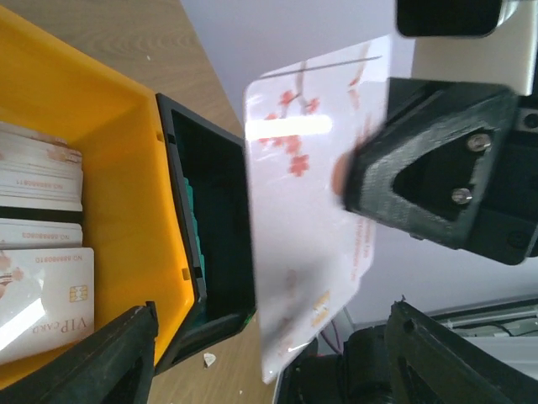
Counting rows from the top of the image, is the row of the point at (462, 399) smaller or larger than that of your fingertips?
larger
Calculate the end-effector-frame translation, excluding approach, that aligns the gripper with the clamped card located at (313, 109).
right 0.9 cm, up 5.9 cm
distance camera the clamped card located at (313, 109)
7.4 cm
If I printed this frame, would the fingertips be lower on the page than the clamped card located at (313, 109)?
yes
